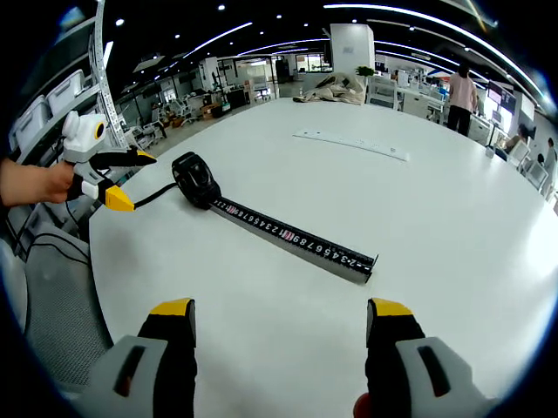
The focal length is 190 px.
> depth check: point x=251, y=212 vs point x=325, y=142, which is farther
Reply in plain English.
The farther one is point x=325, y=142.
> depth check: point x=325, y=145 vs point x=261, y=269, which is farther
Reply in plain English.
The farther one is point x=325, y=145.
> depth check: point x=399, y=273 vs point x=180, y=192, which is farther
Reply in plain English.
The farther one is point x=180, y=192.
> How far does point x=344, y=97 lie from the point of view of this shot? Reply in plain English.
Depth: 78.0 cm.
